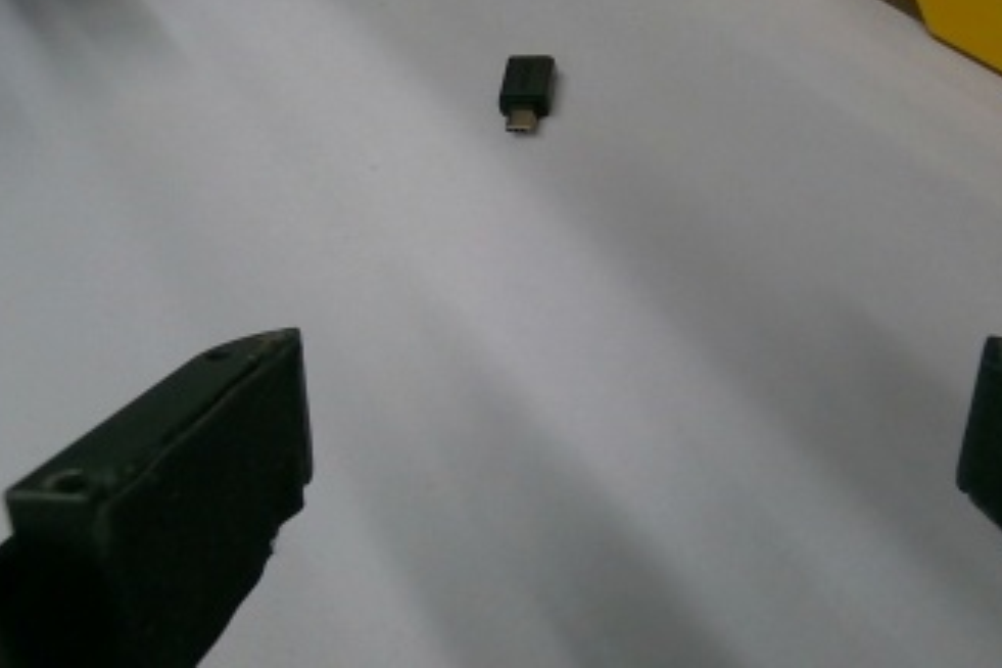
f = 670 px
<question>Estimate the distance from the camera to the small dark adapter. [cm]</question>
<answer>19.5 centimeters</answer>
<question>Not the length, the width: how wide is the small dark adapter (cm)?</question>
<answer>1.5 centimeters</answer>
